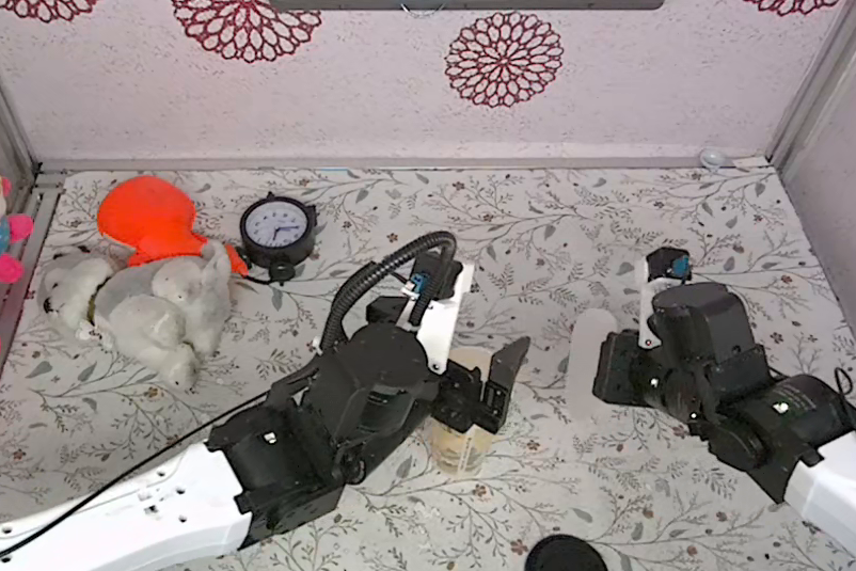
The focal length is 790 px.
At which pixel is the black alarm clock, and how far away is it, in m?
(279, 232), 1.118 m
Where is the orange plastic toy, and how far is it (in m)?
(154, 216), 1.081 m
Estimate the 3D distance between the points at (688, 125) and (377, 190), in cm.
50.1
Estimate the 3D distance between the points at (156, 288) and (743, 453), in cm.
66.0
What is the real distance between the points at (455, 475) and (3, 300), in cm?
66.9
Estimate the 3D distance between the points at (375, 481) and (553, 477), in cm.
20.6
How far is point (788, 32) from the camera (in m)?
1.115
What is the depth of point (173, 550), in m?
0.498
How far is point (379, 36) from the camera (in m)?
1.117
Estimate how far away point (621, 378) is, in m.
0.722
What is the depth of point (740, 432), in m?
0.563
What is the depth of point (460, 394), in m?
0.629
